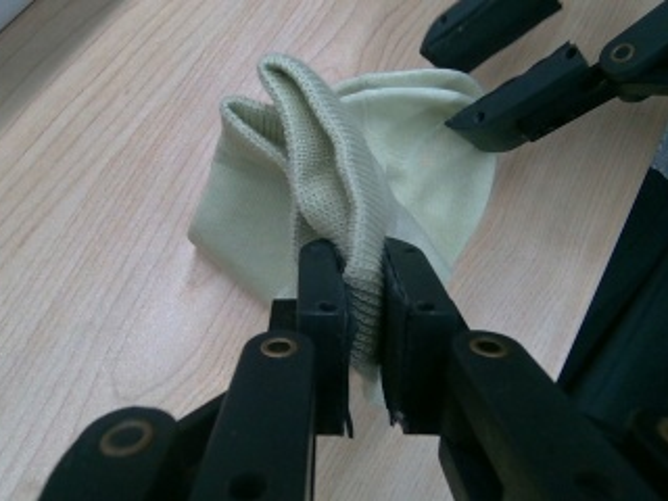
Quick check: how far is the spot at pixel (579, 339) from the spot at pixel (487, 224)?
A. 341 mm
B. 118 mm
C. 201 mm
B
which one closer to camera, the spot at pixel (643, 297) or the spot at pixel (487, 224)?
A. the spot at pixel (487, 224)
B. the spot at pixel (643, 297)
A
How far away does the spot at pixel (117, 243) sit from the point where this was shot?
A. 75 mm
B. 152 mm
B
